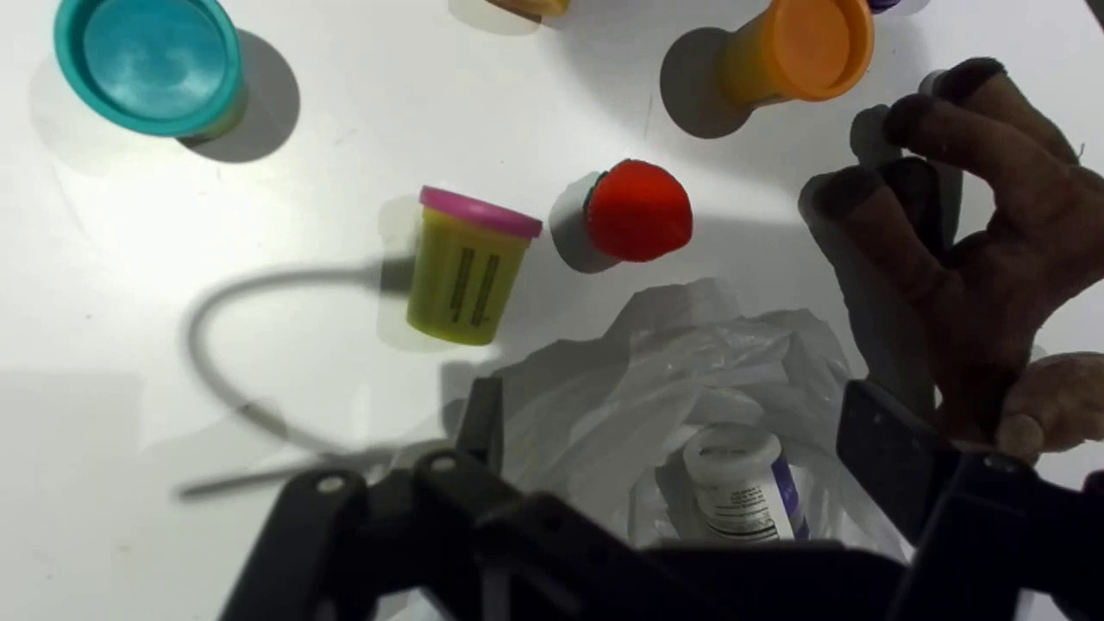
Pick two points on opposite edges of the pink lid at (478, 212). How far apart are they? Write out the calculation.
True size ≈ 4.9 cm
Edges: (420, 195), (541, 231)
Size in the image = √((541 − 420)² + (231 − 195)²) = 126 px
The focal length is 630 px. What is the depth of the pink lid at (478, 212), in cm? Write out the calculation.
Depth = focal length × true size ÷ size in the image = 630 × 4.9 ÷ 126 = 24.5 cm
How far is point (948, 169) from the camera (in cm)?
35.1
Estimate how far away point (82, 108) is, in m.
0.24
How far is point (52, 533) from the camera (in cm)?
25.3
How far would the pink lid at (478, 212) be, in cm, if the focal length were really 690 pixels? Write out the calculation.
Depth = focal length × true size ÷ size in the image = 690 × 4.9 ÷ 126 = 26.8 cm
